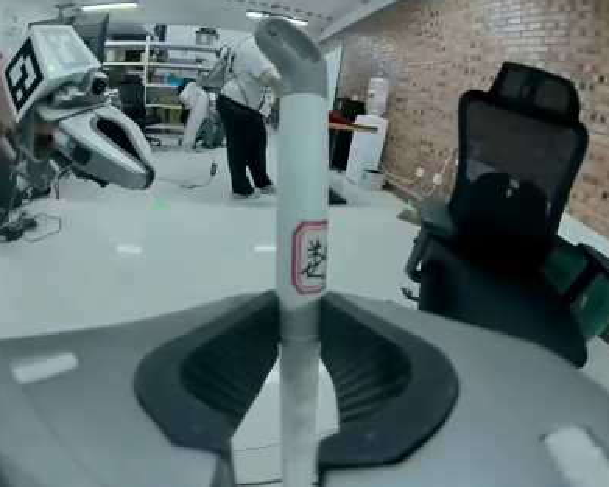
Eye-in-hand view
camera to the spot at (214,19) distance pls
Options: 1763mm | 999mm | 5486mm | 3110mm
3110mm
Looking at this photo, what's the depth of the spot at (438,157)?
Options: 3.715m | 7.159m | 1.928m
1.928m
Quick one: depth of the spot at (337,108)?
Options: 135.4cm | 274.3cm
274.3cm
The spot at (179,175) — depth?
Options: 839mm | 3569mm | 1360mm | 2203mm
2203mm
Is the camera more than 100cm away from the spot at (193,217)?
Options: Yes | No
Yes
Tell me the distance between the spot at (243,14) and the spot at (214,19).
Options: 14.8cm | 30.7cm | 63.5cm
63.5cm
